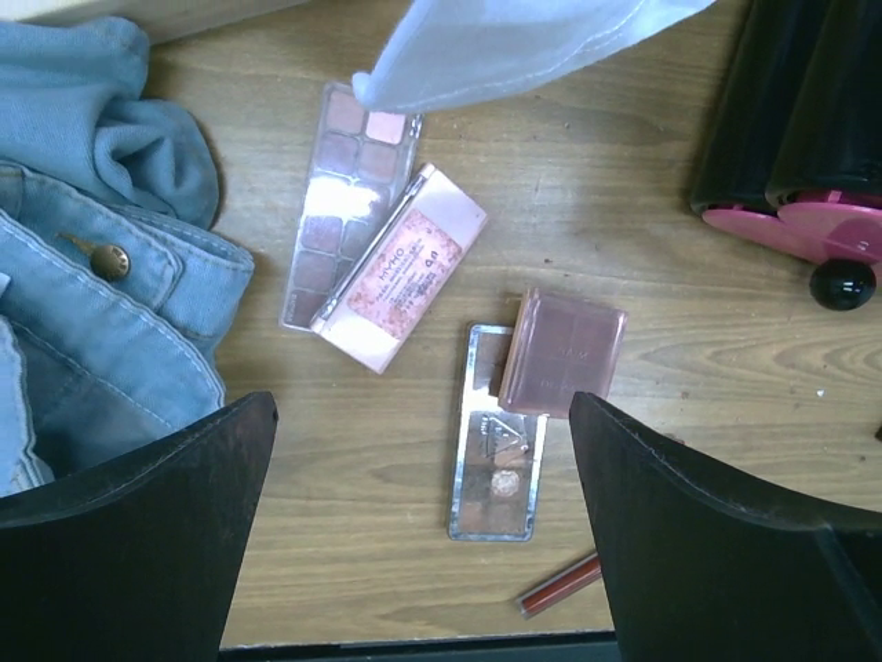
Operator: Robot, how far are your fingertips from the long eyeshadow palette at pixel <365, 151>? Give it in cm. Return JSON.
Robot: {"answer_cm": 18.1}
